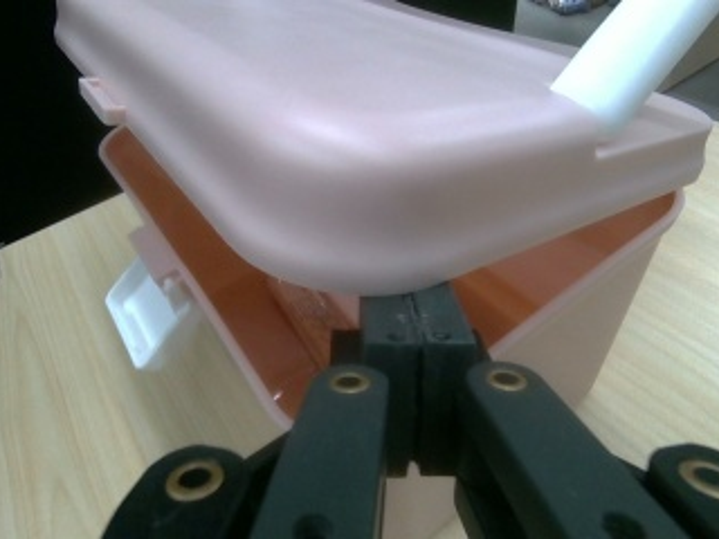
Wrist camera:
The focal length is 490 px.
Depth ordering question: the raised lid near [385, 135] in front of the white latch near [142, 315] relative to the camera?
yes
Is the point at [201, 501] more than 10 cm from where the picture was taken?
no
